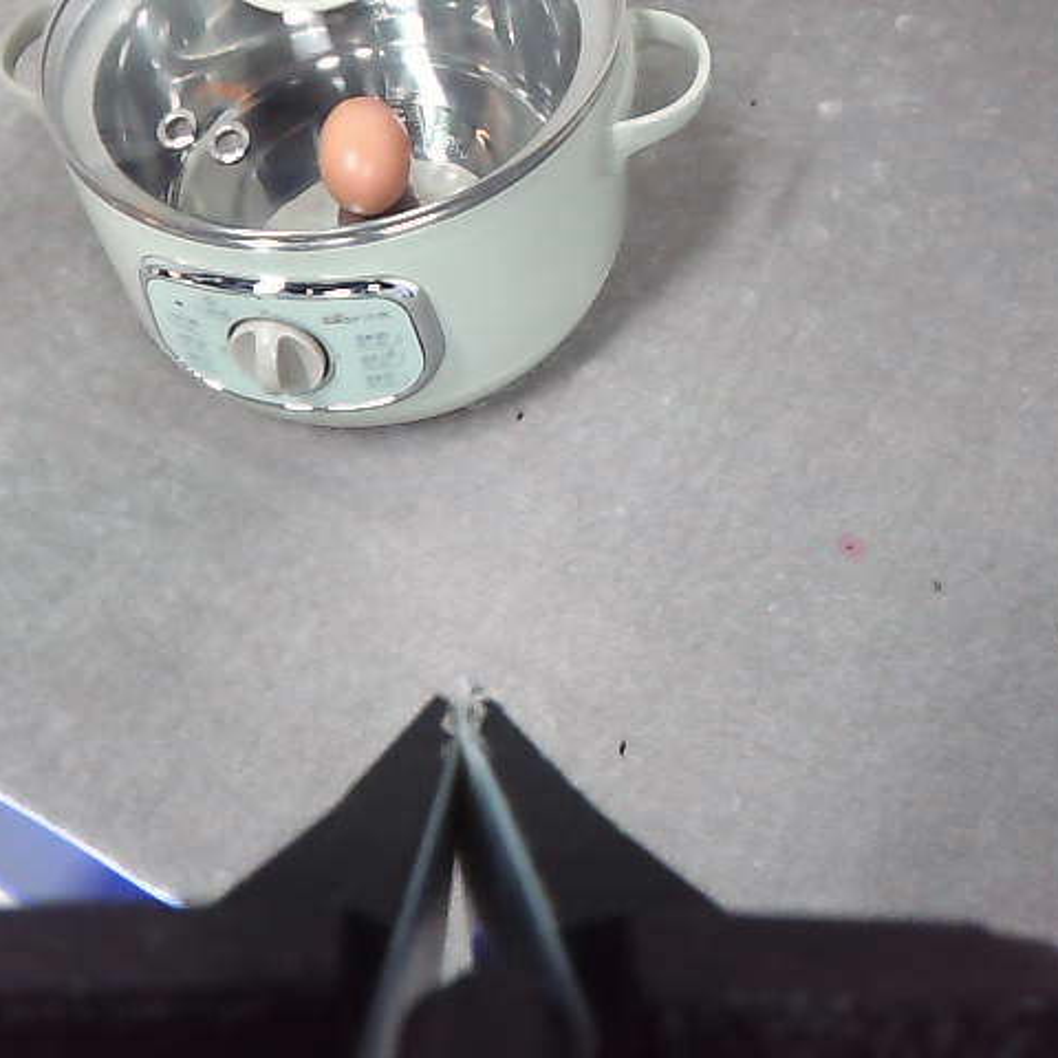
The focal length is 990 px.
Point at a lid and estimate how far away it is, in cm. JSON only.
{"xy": [186, 104], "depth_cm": 46.1}
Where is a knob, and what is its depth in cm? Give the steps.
Location: (274, 353)
Endpoints: (230, 333), (324, 381)
Size in pixels = √((324 − 230)² + (381 − 333)²) = 106 px
Actual size ≈ 4.0 cm
Depth = focal length × actual size / size in pixels = 990 × 4.0 / 106 = 37.4 cm
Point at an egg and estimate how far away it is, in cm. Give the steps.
Location: (362, 144)
Endpoints: (318, 156), (411, 156)
Size in pixels = 411 − 318 = 93 px
Actual size ≈ 4.1 cm
Depth = focal length × actual size / size in pixels = 990 × 4.1 / 93 = 43.6 cm
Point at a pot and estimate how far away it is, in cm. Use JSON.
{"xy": [318, 314], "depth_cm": 37.4}
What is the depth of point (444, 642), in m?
0.423
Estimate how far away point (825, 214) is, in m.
0.510
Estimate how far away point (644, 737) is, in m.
0.396
